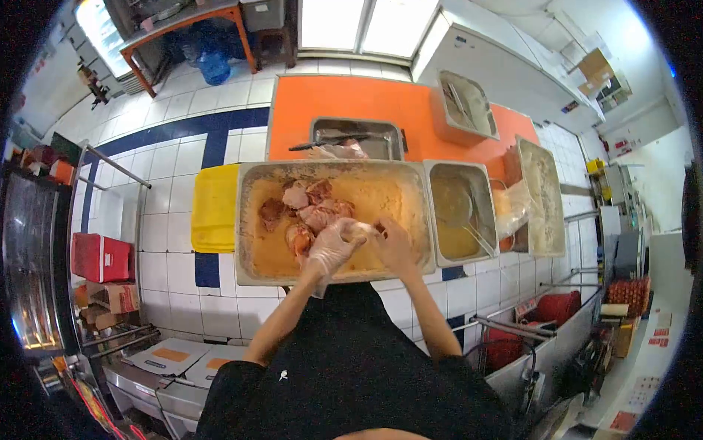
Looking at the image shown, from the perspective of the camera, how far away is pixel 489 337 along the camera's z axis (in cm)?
130.2

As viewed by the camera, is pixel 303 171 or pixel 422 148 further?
pixel 422 148

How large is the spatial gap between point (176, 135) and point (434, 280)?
238.6 centimetres

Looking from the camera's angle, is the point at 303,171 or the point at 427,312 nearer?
the point at 427,312

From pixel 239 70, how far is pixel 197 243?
160.6 centimetres

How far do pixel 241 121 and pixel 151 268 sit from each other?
1.360 m

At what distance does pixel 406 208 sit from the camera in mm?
717

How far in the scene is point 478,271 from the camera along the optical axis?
1620mm

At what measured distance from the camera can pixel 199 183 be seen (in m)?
0.815

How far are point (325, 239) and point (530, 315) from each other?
2189 millimetres

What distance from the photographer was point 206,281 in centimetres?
128.4

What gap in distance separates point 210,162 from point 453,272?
2.003m

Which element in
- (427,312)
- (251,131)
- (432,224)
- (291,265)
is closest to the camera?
(427,312)

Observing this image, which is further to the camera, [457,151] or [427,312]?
[457,151]

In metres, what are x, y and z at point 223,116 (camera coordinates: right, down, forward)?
(-1.073, -0.871, 1.570)

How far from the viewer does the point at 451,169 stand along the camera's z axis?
740 mm

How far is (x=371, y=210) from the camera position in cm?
74.1

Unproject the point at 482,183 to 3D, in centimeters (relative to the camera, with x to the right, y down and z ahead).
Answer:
(45.5, -12.8, 69.9)

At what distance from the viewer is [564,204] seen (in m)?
1.739

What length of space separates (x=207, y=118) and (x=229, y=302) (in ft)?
5.011

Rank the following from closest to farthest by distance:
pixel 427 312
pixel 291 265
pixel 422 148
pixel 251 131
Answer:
pixel 427 312 → pixel 291 265 → pixel 422 148 → pixel 251 131

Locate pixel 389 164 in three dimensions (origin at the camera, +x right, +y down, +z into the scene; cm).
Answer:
(11.1, -15.8, 64.4)

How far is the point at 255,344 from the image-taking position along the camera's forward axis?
1.159 feet
